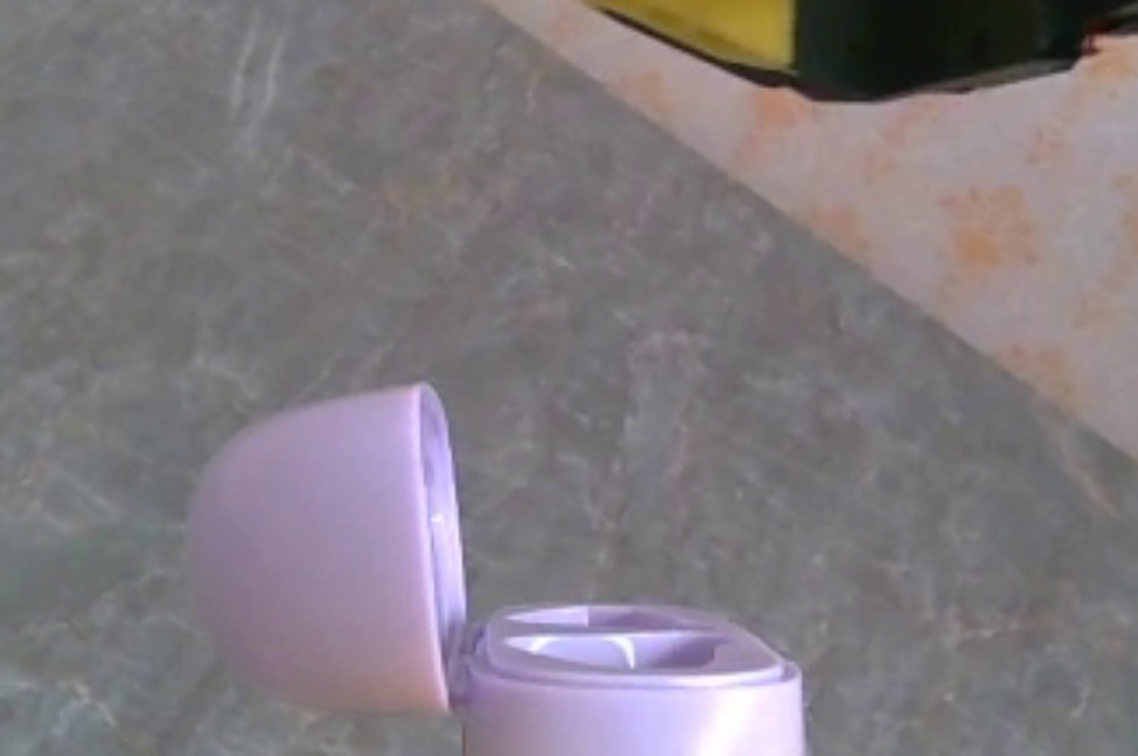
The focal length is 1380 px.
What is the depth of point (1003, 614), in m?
0.567
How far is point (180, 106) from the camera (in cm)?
60.5
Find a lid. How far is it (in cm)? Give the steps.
Location: (323, 519)
Edges: (327, 404), (327, 708)
Apparent span = 708 - 404 = 304 px
True span: about 1.8 cm
Depth = focal length * true span / apparent span = 1380 * 1.8 / 304 = 8.2 cm
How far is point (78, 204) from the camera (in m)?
0.531
